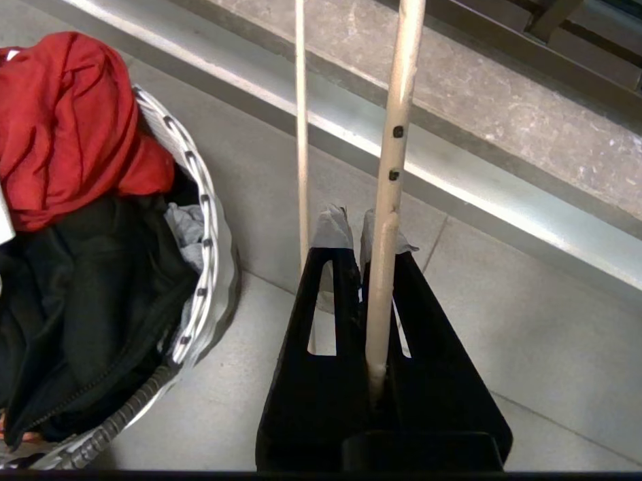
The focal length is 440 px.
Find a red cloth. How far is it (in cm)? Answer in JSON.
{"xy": [75, 152], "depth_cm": 33.6}
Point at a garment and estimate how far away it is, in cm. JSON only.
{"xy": [63, 356], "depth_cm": 33.7}
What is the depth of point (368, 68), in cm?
45.9
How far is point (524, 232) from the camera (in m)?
0.642
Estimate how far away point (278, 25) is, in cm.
45.8
